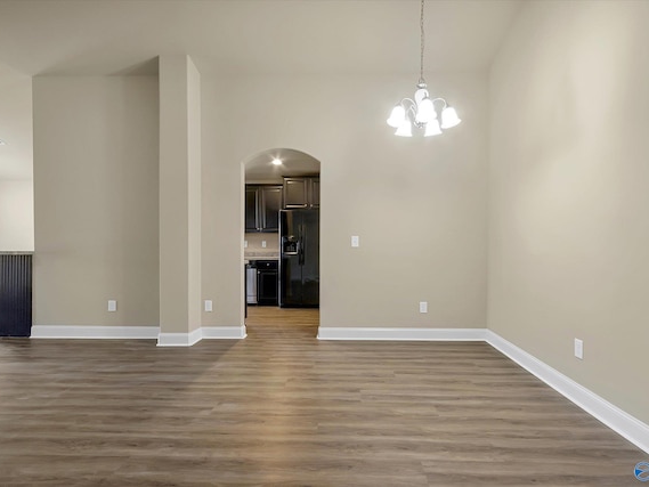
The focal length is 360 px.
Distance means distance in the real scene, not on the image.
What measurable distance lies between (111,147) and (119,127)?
257 mm

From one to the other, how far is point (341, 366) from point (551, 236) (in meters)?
2.04

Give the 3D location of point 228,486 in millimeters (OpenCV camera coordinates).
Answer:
(-417, 1065, 1609)

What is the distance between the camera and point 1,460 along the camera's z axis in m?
1.85

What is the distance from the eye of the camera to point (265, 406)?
7.88 ft

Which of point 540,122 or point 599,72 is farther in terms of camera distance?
point 540,122

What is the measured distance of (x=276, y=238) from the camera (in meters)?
7.48

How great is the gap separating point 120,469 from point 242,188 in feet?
10.1

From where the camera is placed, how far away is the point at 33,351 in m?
3.77

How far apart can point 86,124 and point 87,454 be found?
3820mm

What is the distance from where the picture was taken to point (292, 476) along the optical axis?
5.49 feet

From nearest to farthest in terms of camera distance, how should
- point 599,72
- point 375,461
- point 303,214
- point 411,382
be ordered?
point 375,461
point 599,72
point 411,382
point 303,214

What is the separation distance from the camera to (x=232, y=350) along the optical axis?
12.2 ft

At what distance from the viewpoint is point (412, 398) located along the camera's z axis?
8.16 ft

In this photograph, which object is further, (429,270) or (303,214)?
(303,214)

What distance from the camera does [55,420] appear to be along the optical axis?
226 centimetres

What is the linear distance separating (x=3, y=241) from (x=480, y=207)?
978 centimetres

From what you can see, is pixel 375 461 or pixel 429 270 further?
pixel 429 270

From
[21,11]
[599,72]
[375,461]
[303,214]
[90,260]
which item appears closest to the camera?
[375,461]

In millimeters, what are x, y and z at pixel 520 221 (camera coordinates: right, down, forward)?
(1816, -199, 3282)

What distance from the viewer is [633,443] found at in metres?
1.88

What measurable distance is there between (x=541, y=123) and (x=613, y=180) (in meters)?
1.02

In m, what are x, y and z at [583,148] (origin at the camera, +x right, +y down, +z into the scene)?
(1.75, -0.64, 2.38)
